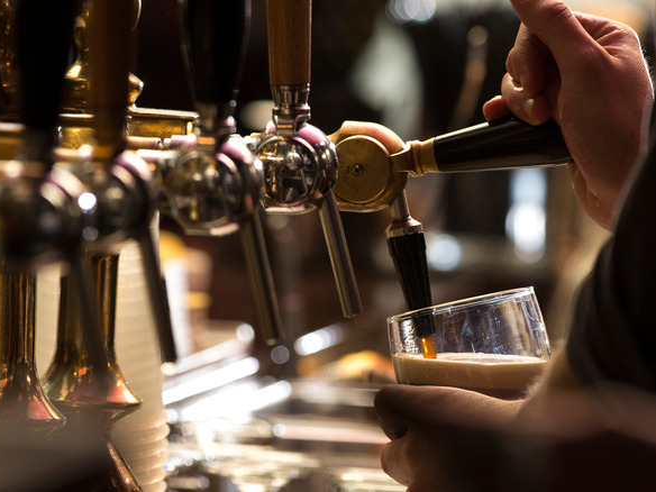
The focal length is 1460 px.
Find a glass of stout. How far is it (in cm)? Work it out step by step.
Location: (474, 344)
Opposite edges: (390, 348), (547, 338)
Apparent size = √((547 − 390)² + (348 − 338)²) = 157 px
True size ≈ 8.7 cm
Distance = focal length × true size / apparent size = 1460 × 8.7 / 157 = 80.9 cm
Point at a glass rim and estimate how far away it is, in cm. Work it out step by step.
Location: (463, 303)
Opposite edges: (386, 319), (534, 289)
Apparent size = √((534 − 386)² + (319 − 289)²) = 151 px
True size ≈ 8.4 cm
Distance = focal length × true size / apparent size = 1460 × 8.4 / 151 = 81.2 cm
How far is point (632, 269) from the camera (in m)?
0.680
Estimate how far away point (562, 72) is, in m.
0.853
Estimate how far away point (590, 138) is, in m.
0.858
